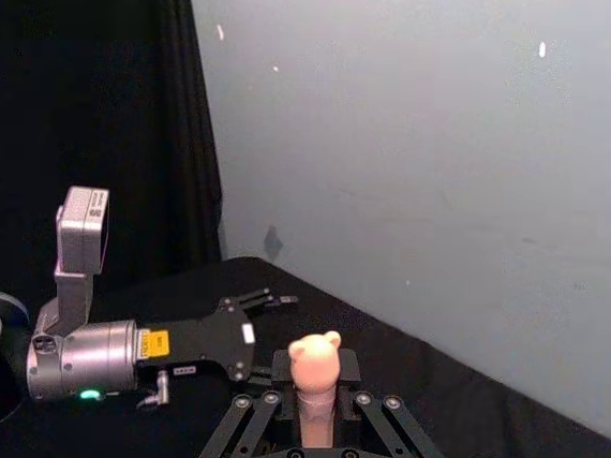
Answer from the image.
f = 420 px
How far apart are the spot at [143, 93] and the spot at [160, 345] in real space, point to point?
Somewhere around 70.8 cm.
Compute the depth of the spot at [143, 93] in camera coordinates.
It's about 89.2 cm away.
Which has more distance from the camera: the spot at [118, 130] or the spot at [160, 345]?
The spot at [118, 130] lies farther out.
